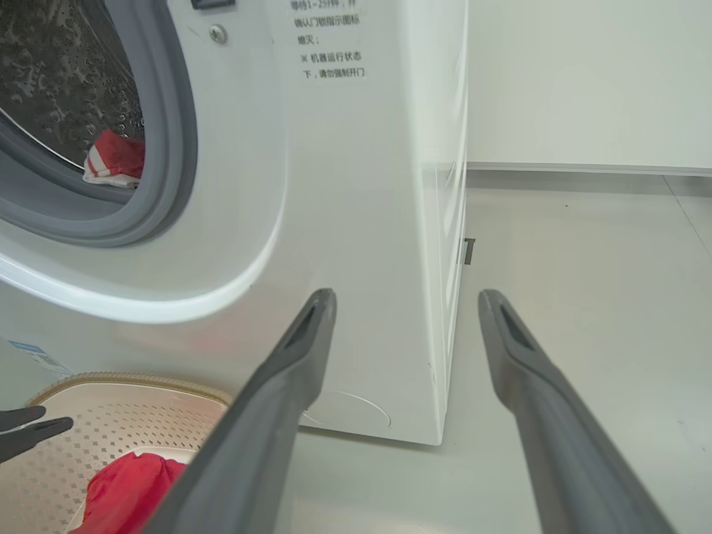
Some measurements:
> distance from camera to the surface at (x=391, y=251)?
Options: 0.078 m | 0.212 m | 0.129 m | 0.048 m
0.212 m
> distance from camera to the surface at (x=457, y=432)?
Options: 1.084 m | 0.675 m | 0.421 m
0.421 m
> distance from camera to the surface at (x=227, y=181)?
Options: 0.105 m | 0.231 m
0.231 m
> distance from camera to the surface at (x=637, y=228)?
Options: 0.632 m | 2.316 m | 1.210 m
0.632 m
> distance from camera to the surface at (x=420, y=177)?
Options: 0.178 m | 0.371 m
0.178 m
